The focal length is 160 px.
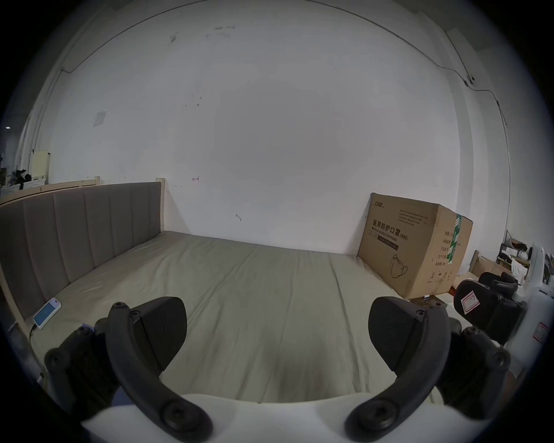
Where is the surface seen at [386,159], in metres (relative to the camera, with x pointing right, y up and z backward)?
(0.843, 0.481, -1.025)

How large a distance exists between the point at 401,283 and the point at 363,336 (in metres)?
0.464

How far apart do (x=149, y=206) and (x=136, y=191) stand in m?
0.160

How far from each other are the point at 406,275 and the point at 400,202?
41.7 centimetres

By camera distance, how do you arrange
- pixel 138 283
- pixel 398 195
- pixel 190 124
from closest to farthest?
1. pixel 138 283
2. pixel 190 124
3. pixel 398 195

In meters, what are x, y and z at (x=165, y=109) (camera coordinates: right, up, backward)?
(-0.847, 0.856, -0.861)

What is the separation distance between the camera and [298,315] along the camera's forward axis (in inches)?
19.61

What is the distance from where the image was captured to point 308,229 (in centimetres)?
112.6

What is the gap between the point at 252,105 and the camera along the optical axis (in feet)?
3.000

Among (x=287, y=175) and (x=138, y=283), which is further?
(x=287, y=175)

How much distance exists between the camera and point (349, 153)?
3.332 ft

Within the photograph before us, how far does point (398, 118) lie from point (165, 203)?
1.965 metres

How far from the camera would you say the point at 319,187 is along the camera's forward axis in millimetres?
1065

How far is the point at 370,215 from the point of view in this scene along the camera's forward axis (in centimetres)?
109.1

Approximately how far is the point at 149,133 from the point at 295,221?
4.312ft

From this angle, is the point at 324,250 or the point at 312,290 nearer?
the point at 312,290

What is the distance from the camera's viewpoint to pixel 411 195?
1.082 meters

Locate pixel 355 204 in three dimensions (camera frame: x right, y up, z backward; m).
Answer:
(0.569, 0.133, -1.104)

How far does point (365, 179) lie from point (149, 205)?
1486mm

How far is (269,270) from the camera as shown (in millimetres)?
779

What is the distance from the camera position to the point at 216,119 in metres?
0.923

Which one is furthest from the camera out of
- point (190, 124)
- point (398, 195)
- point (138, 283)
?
point (398, 195)
